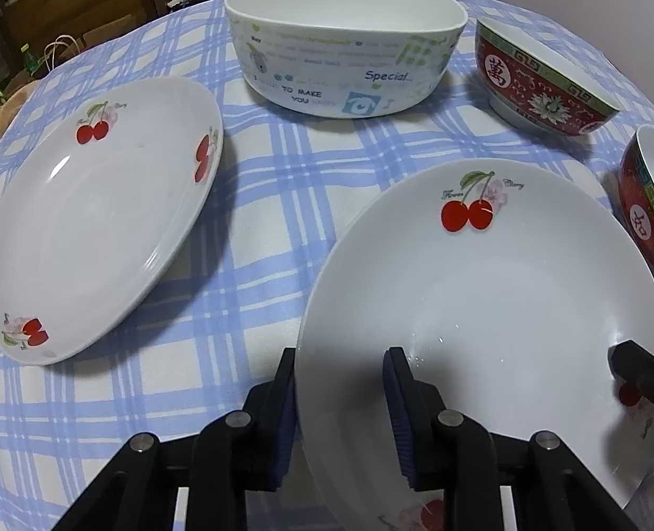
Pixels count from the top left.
[INFO] the lettered white bowl at (342, 63) to pixel (560, 287) straight line: 15.4cm
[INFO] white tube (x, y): not in view
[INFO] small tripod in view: 0
